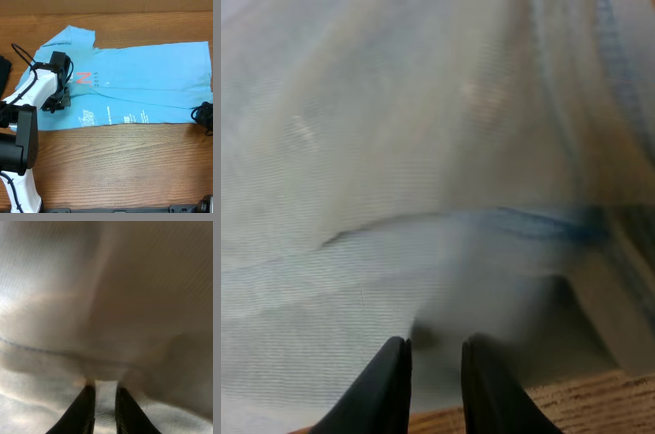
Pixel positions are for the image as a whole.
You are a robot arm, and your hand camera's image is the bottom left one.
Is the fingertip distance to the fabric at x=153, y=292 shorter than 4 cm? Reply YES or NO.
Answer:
NO.
